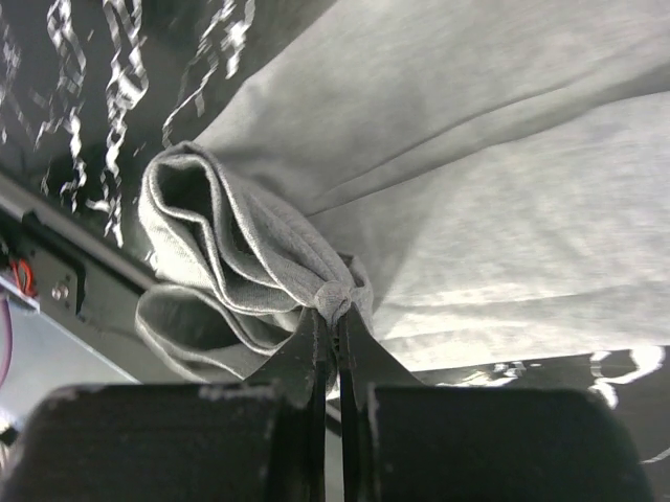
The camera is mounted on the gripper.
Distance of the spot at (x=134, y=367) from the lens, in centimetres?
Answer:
40.8 cm
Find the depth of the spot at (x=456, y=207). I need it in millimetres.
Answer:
204 mm
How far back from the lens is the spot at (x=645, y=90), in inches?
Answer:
6.1 in
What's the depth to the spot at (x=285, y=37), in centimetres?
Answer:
20.0 cm
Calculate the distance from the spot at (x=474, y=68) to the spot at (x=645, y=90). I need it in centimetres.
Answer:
6.4 cm
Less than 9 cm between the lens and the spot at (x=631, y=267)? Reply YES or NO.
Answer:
NO
